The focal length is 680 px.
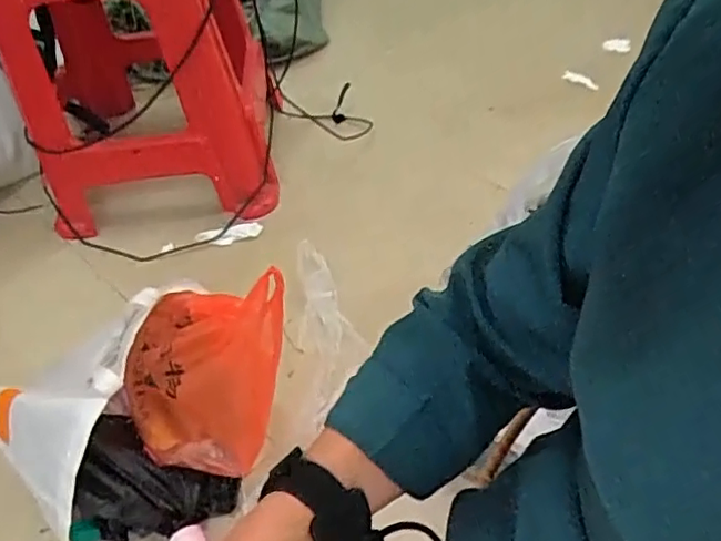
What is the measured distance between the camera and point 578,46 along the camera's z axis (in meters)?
1.379

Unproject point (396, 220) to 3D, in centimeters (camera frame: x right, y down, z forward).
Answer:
(6.9, -9.6, 128.6)

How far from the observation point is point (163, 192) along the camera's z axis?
1188 millimetres

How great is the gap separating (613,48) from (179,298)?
1.092 meters

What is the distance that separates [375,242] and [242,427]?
59.3 cm

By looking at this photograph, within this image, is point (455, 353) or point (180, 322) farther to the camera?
point (180, 322)

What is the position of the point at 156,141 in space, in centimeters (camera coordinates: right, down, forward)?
(-32.0, -20.3, 106.5)

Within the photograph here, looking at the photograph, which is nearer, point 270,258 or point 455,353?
point 455,353

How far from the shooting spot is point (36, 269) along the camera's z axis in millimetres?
1191

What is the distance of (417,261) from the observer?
51.34 inches

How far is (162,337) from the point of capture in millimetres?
851

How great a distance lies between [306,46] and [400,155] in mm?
327

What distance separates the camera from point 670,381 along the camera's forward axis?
25.5 centimetres

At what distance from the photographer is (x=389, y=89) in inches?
53.24

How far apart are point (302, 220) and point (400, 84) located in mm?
375

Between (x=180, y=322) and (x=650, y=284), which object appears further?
(x=180, y=322)

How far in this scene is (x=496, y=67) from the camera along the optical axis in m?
1.319

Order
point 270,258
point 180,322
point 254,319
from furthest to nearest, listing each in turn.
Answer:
point 270,258 → point 180,322 → point 254,319

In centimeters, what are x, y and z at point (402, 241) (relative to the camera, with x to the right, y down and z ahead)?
(7.9, -5.6, 129.1)

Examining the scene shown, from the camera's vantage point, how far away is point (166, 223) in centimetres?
123.7

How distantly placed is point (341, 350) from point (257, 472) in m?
0.223

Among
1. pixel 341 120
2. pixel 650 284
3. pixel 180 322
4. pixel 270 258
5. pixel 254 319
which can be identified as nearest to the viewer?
pixel 650 284

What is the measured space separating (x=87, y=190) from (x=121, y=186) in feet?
0.195
